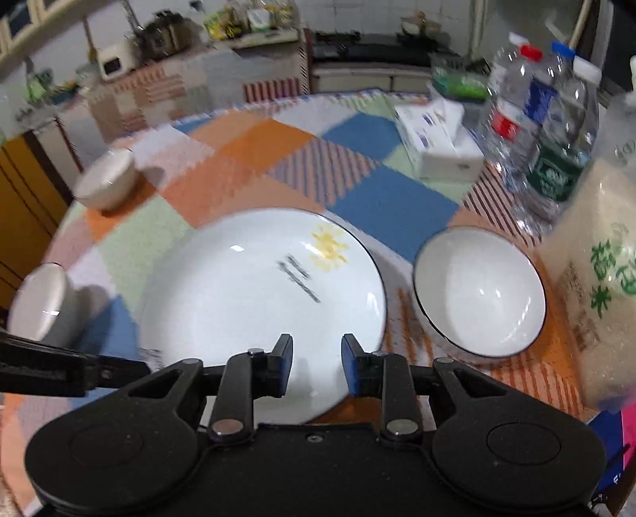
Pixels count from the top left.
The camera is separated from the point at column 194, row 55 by 962 mm.
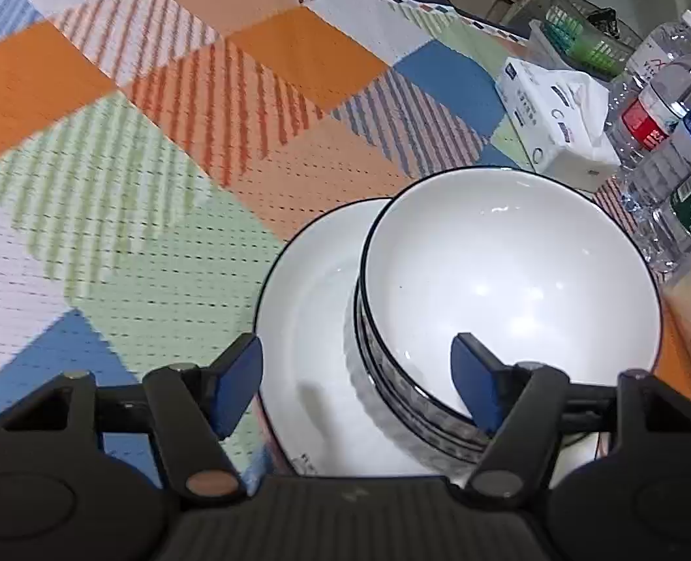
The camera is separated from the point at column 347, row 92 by 406 mm.
